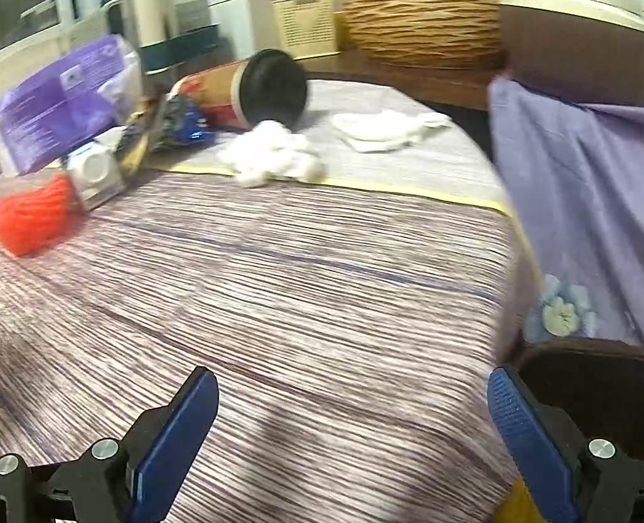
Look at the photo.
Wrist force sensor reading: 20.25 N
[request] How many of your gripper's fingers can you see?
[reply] Two
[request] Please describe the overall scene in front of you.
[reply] A table covered with a striped cloth has an assortment of items gathered toward its far side, including a purple packet and a canister lying on its side. A woven basket sits in the background, and purple fabric with a flower design hangs to the right. The near part of the table is mostly clear.
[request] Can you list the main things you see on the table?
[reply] Purple packet, orange mesh bundle, small white carton, dark shiny wrapper, dark-ended canister, white clump, white cloth
[request] 50 cm: is the spot at pixel (84, 93) farther than that from the camera?
[reply] Nope.
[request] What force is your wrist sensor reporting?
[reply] 20.25 N
